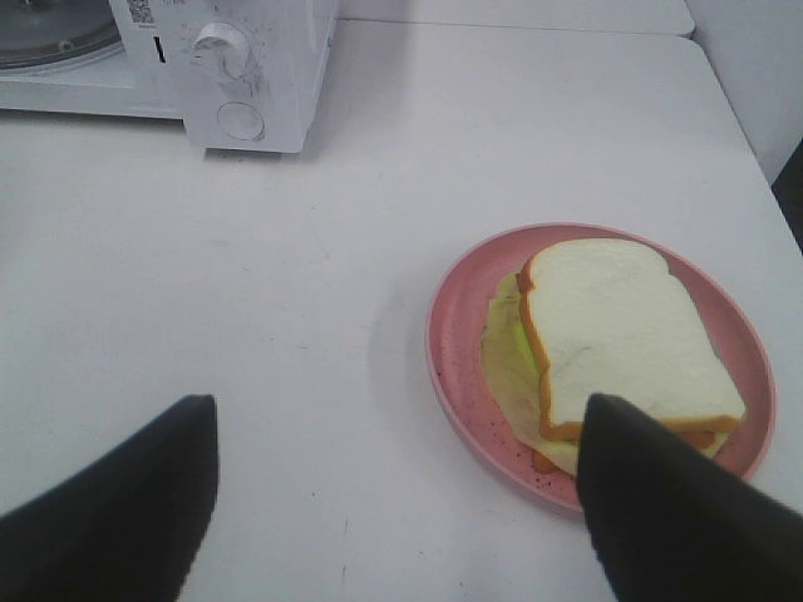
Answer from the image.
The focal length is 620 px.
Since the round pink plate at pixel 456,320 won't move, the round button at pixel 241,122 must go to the right in the image to meet it.
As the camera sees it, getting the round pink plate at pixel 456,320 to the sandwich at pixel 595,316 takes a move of 7.8 cm to the right, 0.6 cm up and 5.0 cm back.
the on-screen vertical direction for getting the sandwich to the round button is up
